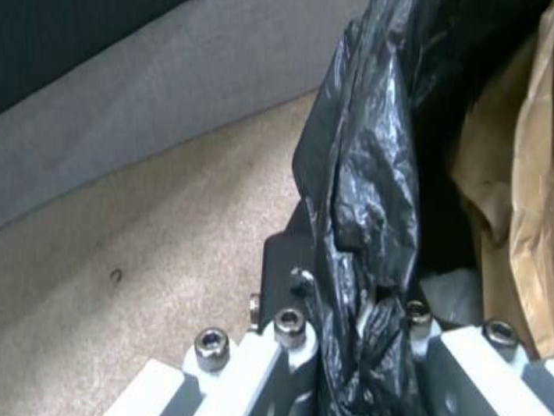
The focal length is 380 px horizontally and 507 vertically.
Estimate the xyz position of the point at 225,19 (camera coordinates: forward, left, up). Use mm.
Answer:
(474, 63, 174)

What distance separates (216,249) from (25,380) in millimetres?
243

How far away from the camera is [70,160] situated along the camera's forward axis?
504mm

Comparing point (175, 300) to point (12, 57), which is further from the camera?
point (175, 300)

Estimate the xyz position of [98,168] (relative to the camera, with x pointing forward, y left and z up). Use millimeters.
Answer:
(534, 253, 41)

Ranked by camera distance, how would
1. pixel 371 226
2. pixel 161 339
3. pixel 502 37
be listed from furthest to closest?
pixel 161 339
pixel 502 37
pixel 371 226

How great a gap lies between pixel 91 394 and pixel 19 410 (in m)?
0.081

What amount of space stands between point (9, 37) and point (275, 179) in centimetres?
31.1

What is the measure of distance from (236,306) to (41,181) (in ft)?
0.973

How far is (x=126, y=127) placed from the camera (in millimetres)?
511

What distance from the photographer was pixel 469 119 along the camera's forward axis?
190 mm

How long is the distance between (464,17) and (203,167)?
43.5 centimetres

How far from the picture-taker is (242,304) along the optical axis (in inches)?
17.19

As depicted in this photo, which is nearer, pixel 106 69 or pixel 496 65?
pixel 496 65

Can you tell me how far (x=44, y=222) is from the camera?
51.9 centimetres

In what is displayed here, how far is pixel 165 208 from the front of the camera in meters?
0.518

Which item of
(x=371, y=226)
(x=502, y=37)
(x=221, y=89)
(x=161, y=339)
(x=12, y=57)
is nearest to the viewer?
(x=371, y=226)

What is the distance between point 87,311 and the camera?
17.72 inches

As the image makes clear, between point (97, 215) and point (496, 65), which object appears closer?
point (496, 65)

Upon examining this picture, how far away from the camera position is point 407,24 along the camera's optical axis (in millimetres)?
119

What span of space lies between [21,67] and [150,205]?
21.1cm

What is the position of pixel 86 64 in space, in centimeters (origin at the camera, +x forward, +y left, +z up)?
(43.2, 21.8, 12.3)

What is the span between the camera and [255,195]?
20.14 inches
